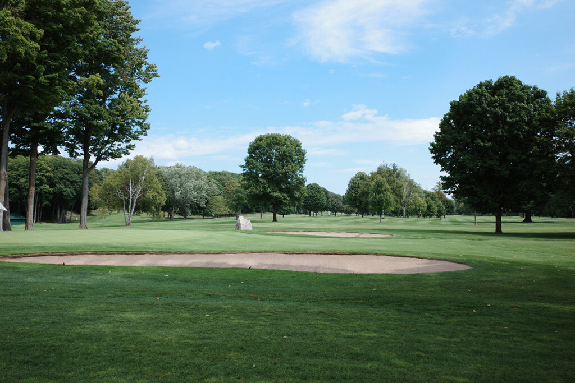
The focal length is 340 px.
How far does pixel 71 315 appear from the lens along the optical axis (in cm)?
577

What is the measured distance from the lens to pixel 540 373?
394cm

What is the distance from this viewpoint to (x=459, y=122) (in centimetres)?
3450

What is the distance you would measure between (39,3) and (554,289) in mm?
30874

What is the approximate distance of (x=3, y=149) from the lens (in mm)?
24688

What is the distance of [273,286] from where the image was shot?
8.55 meters

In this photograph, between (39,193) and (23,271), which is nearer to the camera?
(23,271)

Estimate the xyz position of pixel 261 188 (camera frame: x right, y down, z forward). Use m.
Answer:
(-3.88, -0.42, 51.00)

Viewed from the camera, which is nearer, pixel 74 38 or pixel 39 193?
pixel 74 38

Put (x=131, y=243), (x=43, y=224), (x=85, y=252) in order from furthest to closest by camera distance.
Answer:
(x=43, y=224), (x=131, y=243), (x=85, y=252)

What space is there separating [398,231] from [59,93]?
31.5m

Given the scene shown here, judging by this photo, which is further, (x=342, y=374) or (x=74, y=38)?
(x=74, y=38)

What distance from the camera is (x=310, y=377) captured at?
373 cm

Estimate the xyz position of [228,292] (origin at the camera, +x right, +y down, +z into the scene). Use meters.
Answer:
(-1.35, 2.33, 7.92)

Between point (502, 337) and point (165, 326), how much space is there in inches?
203

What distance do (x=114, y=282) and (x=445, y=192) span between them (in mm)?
34334

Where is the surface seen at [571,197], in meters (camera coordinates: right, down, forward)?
(23.78, 0.52, 28.70)

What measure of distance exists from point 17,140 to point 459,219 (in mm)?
81267

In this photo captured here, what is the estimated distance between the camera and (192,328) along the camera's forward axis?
5.27 metres

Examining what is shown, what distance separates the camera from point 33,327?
510cm

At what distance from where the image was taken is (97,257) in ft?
41.7

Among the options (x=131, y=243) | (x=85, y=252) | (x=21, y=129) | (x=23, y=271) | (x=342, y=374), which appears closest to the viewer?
(x=342, y=374)

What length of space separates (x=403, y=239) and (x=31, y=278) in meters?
21.4
